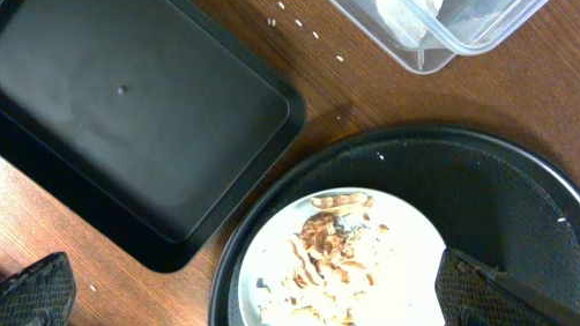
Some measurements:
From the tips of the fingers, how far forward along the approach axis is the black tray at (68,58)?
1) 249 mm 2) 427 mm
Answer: 1)
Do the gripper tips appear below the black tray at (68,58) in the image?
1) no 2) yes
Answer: 2)
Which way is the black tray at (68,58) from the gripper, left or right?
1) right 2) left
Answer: 2)
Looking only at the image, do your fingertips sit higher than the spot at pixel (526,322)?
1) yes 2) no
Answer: 1)
